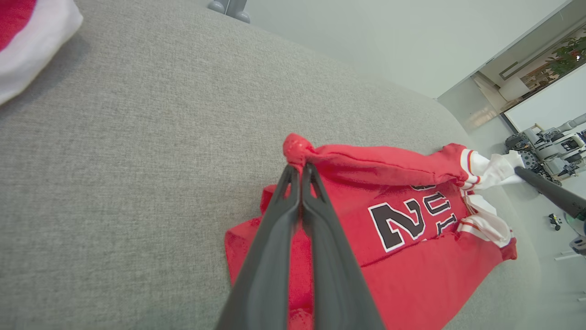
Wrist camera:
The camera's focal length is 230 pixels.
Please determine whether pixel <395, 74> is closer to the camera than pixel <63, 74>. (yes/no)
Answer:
No.
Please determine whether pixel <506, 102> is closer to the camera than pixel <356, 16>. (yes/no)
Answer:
No.
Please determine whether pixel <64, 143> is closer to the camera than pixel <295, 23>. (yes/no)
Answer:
Yes.
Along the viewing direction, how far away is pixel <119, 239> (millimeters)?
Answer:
119 millimeters.
